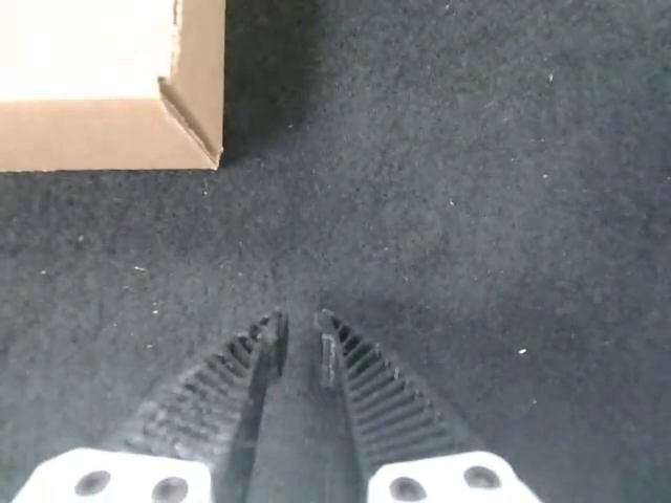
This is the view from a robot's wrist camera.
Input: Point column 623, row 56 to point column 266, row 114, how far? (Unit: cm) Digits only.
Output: 11.4
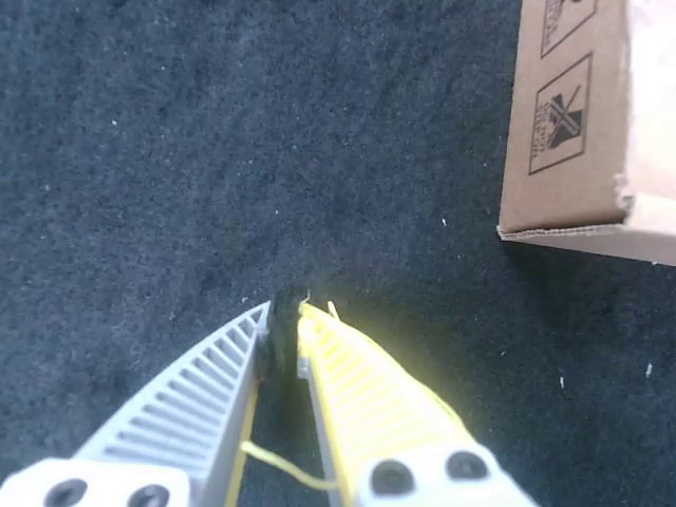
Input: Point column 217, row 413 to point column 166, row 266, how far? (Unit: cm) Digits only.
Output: 5.7
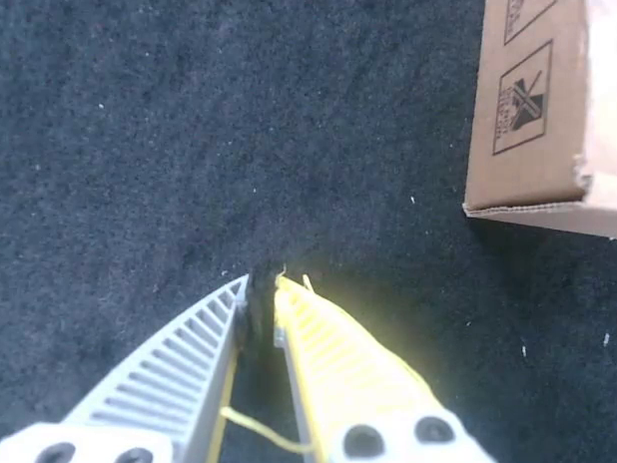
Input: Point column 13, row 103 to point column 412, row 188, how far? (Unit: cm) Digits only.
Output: 12.1
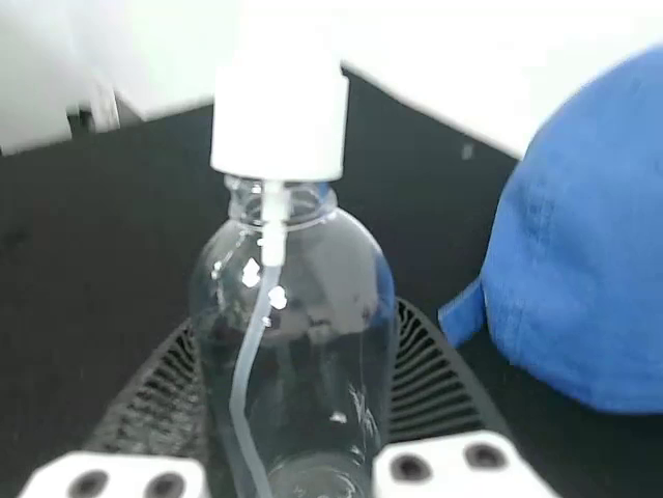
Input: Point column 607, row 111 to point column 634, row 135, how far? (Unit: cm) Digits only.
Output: 1.7
